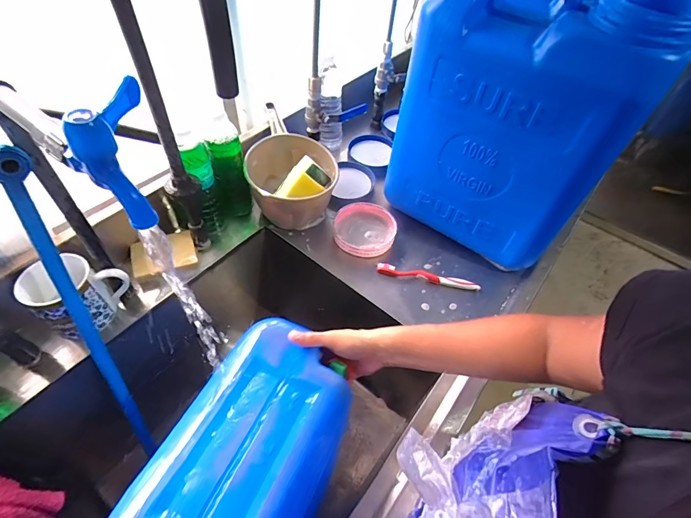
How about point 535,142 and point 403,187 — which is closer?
point 535,142

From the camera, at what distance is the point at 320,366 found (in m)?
0.47

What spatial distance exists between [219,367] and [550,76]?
0.53 metres

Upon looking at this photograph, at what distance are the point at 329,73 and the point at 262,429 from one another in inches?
27.40

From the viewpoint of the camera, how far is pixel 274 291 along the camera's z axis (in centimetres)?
92.9

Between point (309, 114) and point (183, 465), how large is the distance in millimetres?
612

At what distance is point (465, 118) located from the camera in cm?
54.7

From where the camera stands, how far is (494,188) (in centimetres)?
59.9

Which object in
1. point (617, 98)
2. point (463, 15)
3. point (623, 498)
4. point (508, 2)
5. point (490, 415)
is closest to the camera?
point (623, 498)

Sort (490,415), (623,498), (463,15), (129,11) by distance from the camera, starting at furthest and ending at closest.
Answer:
(463,15), (129,11), (490,415), (623,498)

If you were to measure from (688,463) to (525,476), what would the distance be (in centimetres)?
8.0

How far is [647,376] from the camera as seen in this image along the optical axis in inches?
9.24

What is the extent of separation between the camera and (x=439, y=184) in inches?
25.68

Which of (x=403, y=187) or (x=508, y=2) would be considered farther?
(x=403, y=187)

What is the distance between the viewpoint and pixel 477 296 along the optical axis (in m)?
0.67

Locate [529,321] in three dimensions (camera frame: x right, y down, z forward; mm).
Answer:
(224, 76, 454)

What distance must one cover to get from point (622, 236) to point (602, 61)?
2.06 metres

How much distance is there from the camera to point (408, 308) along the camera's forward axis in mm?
645

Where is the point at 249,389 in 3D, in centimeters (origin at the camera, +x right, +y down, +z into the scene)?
(-11.3, 15.3, 43.9)

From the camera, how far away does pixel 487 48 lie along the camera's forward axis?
48.3cm

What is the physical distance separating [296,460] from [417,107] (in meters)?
0.51

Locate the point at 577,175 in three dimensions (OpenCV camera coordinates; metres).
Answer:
(0.334, -0.120, 0.536)

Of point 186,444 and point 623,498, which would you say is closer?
point 623,498
